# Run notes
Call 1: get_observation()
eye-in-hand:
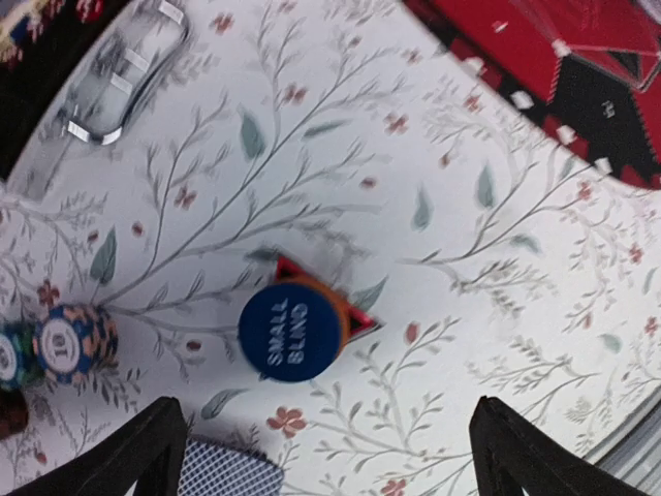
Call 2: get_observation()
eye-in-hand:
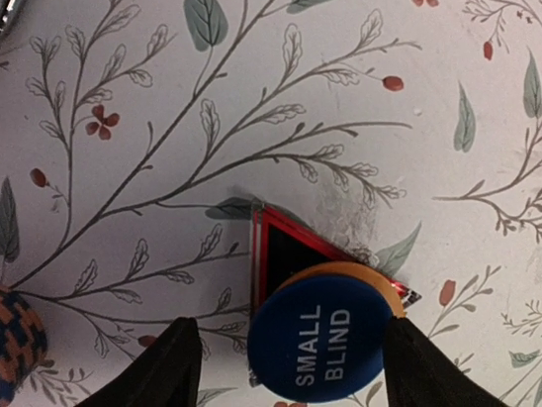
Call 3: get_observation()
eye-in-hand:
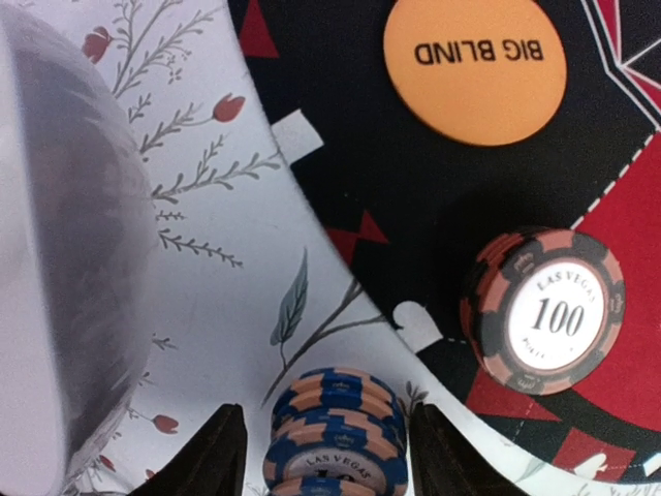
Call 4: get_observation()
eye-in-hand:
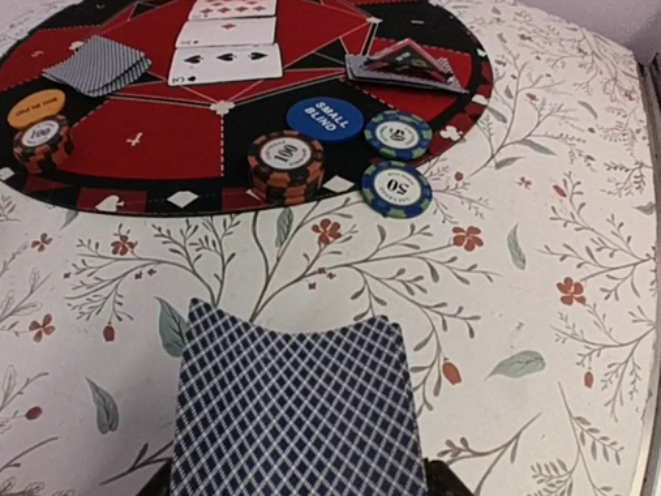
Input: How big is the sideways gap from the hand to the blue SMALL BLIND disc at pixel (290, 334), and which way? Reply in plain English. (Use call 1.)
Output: For the fingers to line up with the blue SMALL BLIND disc at pixel (290, 334), the hand should shift 2 cm to the left.
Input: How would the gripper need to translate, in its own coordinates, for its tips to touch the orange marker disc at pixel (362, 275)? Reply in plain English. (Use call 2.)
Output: Getting the fingertips onto the orange marker disc at pixel (362, 275) requires moving 2 cm to the right, 2 cm up and 1 cm forward.
